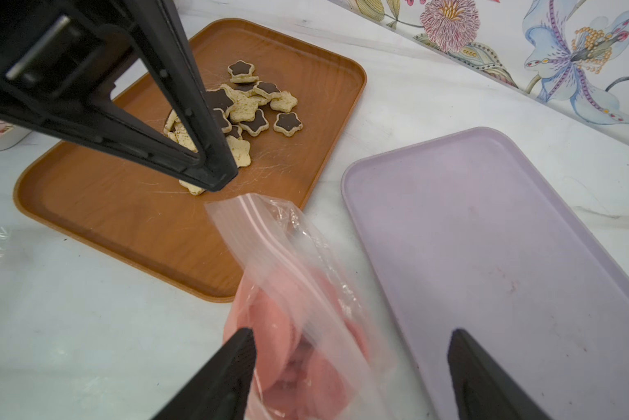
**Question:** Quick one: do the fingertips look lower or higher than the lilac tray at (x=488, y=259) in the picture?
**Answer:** lower

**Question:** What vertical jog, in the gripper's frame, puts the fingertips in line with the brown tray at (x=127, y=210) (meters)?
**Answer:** 0.029 m down

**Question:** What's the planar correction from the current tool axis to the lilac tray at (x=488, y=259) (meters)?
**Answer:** 0.126 m right and 0.080 m down

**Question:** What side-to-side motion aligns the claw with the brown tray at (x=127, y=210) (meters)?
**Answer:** 0.193 m left

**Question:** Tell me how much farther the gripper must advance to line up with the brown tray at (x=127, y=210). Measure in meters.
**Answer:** 0.139 m

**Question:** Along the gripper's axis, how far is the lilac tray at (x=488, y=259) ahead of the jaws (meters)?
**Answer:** 0.143 m

